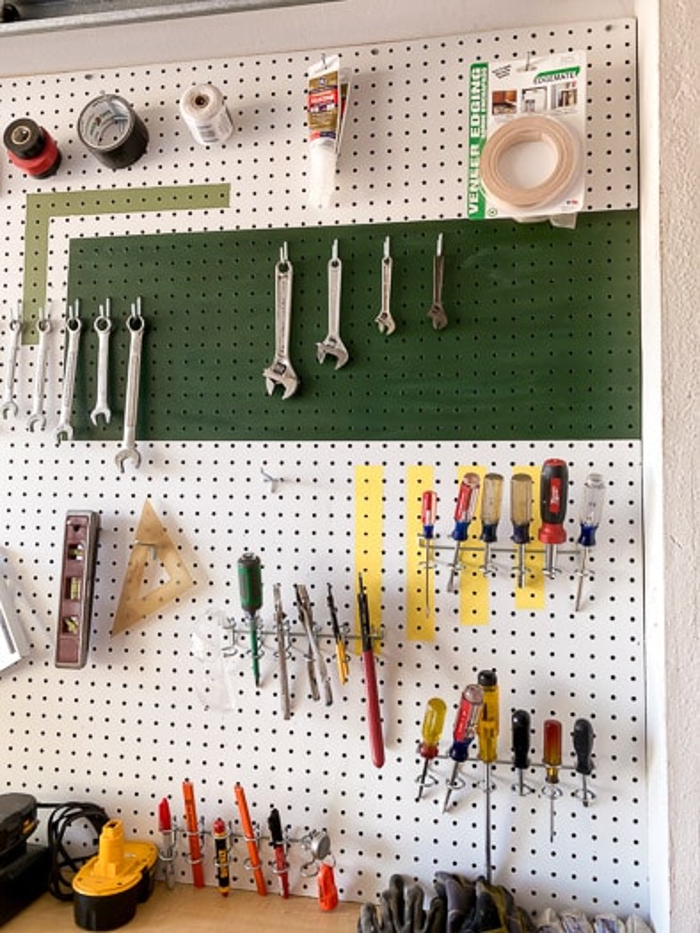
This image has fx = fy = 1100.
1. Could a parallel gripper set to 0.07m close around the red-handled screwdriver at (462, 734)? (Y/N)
Y.
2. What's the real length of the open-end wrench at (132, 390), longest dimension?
Around 0.26m.
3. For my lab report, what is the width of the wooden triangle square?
Around 0.10m.
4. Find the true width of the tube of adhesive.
Around 0.05m.
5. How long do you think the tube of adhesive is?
Around 0.22m.
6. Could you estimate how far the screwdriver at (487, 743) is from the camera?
Around 1.52m.
